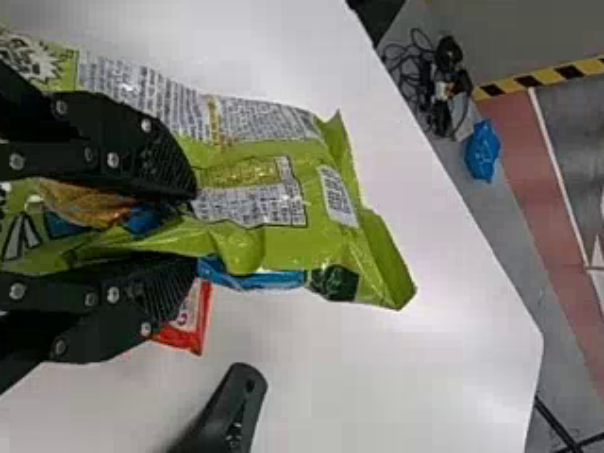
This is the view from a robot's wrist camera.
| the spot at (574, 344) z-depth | 12.8 ft |
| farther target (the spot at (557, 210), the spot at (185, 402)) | the spot at (557, 210) |
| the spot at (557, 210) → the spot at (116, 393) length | 13.6 ft |
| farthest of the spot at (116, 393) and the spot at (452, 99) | the spot at (452, 99) |
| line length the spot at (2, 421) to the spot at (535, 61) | 7.6 ft |
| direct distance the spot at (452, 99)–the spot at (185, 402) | 6.7 ft |
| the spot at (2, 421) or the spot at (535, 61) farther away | the spot at (535, 61) |
